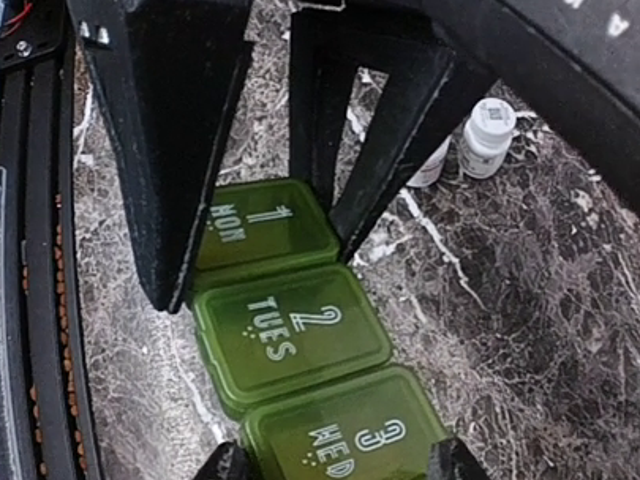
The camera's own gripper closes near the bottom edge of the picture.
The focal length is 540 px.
| forward gap from fingertips along the tool axis to the white cap located at <495, 119> (metres) | 0.224 |
| sideways move to the white cap located at <495, 119> (metres; use signs: + is left) | -0.088 |
